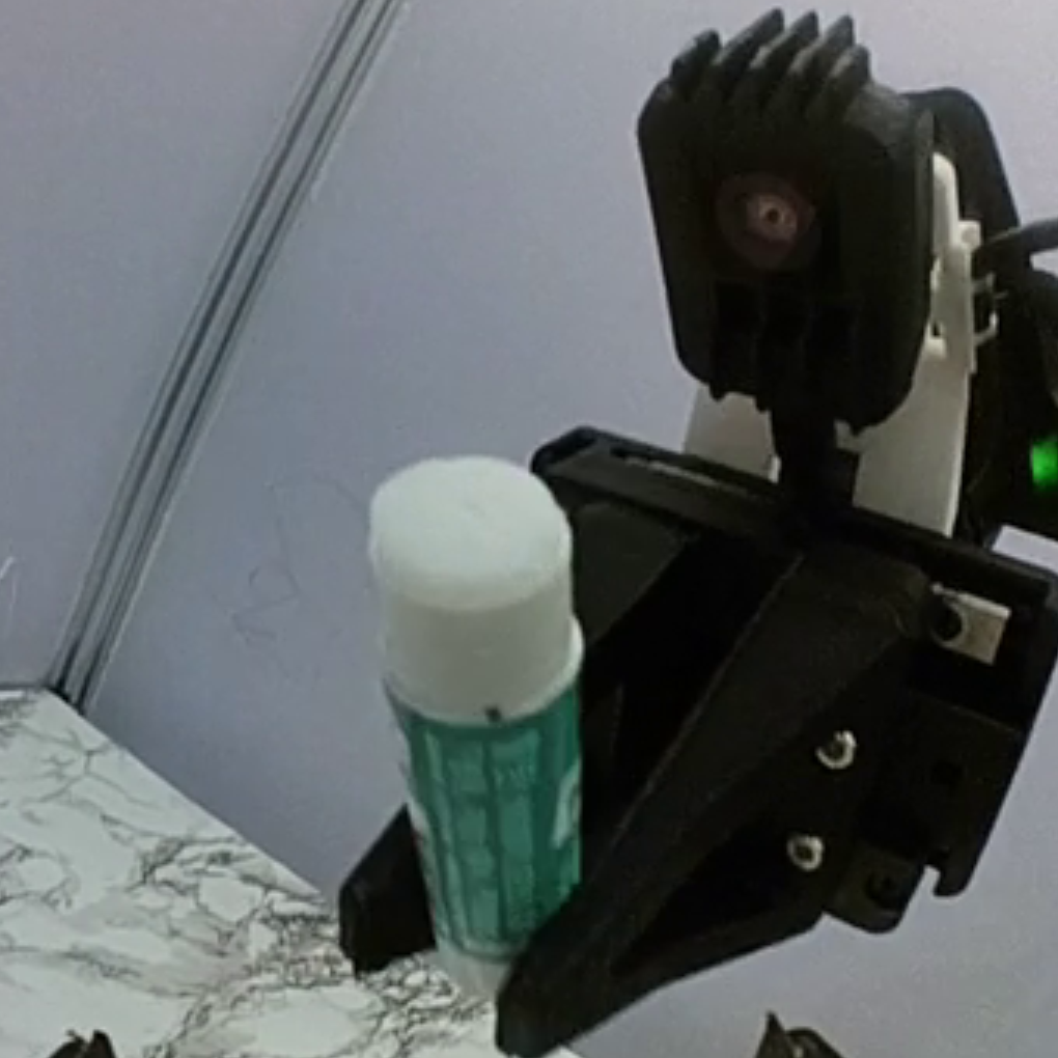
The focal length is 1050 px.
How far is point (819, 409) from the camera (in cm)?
14.1
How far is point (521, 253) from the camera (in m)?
0.73
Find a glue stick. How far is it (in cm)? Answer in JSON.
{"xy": [468, 536], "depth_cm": 9.0}
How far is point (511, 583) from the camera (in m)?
0.09
